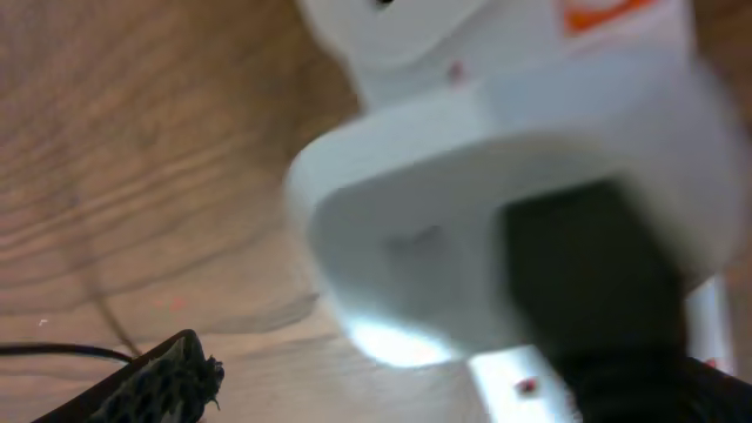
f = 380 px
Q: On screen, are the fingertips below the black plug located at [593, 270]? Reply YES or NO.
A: YES
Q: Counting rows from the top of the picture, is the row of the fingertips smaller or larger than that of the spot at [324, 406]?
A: smaller
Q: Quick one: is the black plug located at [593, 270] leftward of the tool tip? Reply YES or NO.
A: NO
